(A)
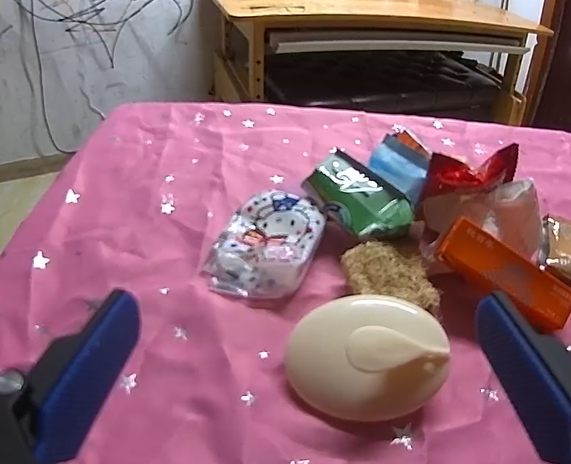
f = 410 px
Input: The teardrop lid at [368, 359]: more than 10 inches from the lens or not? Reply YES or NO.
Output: NO
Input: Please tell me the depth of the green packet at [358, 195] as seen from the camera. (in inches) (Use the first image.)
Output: 10.2 inches
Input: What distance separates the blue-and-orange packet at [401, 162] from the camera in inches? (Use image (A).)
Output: 10.5 inches
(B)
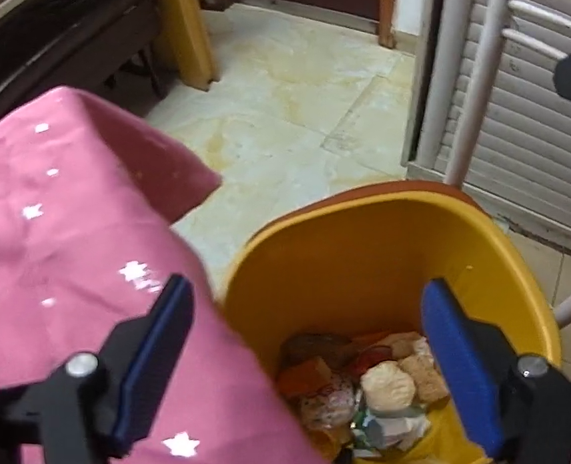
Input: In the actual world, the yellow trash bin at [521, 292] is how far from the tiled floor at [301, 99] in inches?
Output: 46.5 inches
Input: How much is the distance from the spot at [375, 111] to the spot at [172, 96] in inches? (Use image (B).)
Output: 28.5 inches
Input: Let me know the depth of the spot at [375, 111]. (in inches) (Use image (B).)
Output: 49.9 inches
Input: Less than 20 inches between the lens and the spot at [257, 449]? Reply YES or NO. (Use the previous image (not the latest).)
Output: YES
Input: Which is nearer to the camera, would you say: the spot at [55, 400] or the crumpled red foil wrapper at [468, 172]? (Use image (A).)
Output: The spot at [55, 400]
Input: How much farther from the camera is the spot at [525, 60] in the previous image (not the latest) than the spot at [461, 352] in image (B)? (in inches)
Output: 64.2 inches
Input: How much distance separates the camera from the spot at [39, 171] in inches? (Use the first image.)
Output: 62.2 inches
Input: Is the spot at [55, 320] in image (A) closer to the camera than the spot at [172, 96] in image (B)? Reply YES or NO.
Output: YES
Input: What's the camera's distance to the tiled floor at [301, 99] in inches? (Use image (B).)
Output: 52.3 inches
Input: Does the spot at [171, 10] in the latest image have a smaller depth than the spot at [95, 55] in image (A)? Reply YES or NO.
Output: YES
